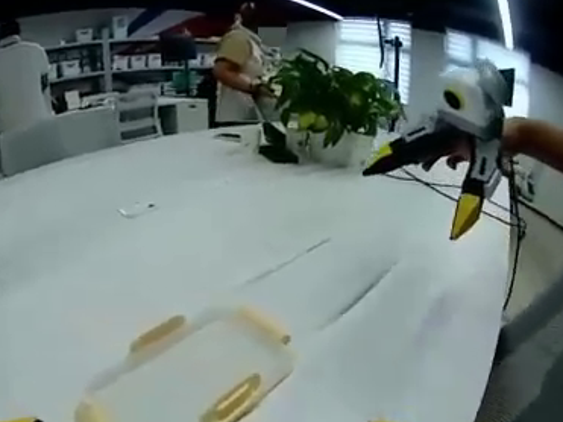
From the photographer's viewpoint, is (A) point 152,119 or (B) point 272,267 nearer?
(B) point 272,267

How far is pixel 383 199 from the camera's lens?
72.1cm

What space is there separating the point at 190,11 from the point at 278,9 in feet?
5.812

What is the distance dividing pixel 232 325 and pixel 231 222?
9.37 inches

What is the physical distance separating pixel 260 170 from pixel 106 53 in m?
5.603

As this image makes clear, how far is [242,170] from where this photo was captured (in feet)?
2.602

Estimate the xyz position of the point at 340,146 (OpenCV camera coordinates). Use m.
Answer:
(0.172, -0.184, 0.892)

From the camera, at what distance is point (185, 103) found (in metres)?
3.278

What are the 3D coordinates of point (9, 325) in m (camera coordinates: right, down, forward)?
(-0.298, 0.116, 0.244)

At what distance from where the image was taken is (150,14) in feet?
16.810

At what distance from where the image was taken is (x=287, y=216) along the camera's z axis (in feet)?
1.860

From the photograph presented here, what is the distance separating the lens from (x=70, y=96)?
14.361 feet

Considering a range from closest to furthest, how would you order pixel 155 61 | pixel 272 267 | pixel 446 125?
pixel 446 125 → pixel 272 267 → pixel 155 61

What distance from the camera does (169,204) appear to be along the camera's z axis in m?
0.568

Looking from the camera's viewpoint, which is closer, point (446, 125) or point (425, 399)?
point (425, 399)

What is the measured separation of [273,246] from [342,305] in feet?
0.477

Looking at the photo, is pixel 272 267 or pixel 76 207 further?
pixel 76 207

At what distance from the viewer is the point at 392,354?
0.297 meters

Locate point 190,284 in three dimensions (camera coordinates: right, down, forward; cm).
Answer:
(-10.7, 8.6, 36.1)

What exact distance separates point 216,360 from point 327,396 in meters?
0.106

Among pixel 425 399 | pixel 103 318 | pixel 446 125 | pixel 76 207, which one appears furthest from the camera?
pixel 76 207

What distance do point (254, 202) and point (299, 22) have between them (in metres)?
6.981

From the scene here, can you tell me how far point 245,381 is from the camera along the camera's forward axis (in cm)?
20.9
